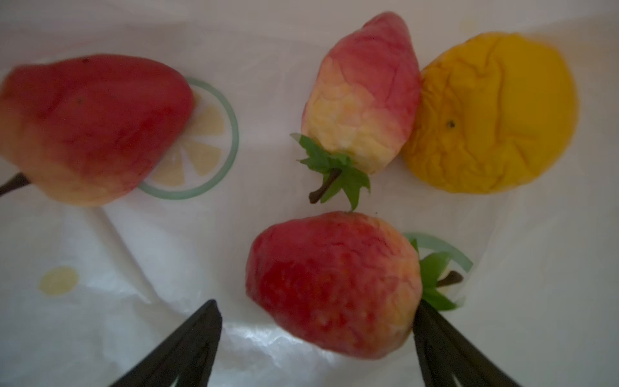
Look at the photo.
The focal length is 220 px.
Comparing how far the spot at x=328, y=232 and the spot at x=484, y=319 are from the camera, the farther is the spot at x=484, y=319.
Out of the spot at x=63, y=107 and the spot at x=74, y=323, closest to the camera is the spot at x=63, y=107.
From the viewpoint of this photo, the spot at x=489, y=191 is 0.09 meters away.
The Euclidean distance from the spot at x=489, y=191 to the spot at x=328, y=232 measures 0.07 meters.
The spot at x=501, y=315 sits 0.12 meters from the camera.
